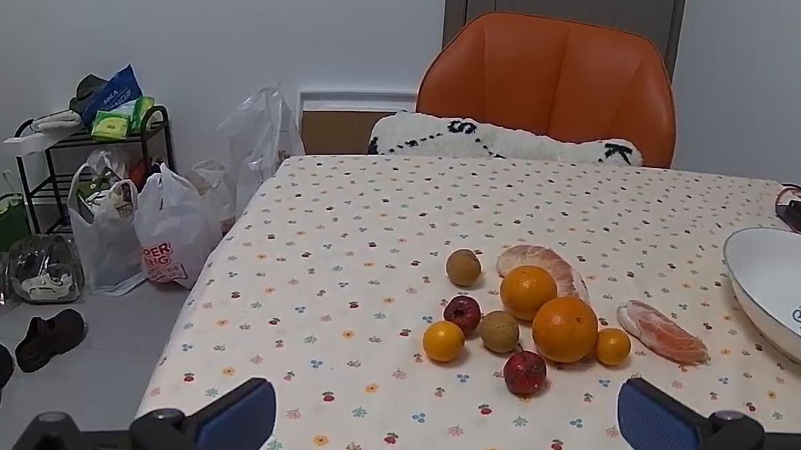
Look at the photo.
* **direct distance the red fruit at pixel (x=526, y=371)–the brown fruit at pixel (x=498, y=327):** 4 centimetres
